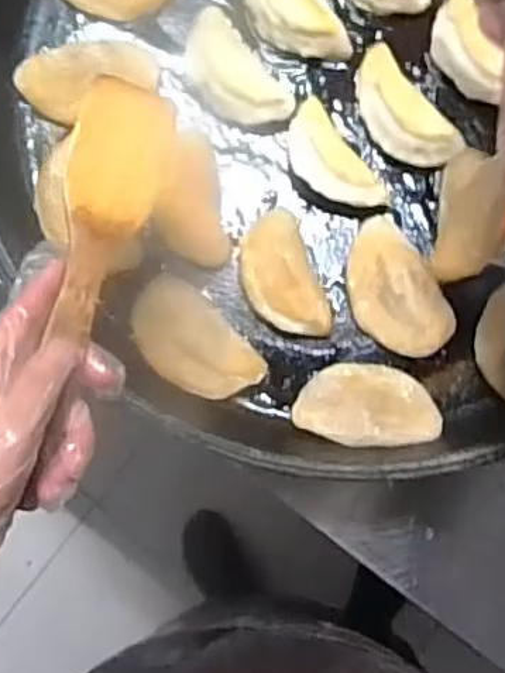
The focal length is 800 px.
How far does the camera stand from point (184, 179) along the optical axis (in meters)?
0.552

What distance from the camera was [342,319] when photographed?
0.570 m

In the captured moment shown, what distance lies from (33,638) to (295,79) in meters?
1.090

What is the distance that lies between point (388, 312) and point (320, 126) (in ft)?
0.475

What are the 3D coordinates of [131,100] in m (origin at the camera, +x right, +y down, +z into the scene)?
(-0.068, -0.134, 0.459)

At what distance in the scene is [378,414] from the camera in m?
0.550

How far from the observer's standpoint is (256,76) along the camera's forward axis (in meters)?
0.567

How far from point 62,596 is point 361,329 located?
0.985 meters

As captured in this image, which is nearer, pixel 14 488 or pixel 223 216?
pixel 14 488

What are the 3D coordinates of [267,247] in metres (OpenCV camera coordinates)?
(0.011, -0.063, 0.563)

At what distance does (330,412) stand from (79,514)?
0.910m

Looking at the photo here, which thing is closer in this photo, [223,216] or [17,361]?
[17,361]

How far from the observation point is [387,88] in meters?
0.570

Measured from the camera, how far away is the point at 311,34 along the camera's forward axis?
1.906 feet

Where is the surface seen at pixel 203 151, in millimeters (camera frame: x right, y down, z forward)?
(-33, -130, 562)

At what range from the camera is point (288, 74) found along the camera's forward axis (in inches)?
23.34

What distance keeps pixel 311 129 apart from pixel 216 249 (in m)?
0.113

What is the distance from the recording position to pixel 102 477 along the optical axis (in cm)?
135.3

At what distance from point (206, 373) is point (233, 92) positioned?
201 millimetres

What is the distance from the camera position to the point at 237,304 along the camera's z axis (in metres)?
0.570
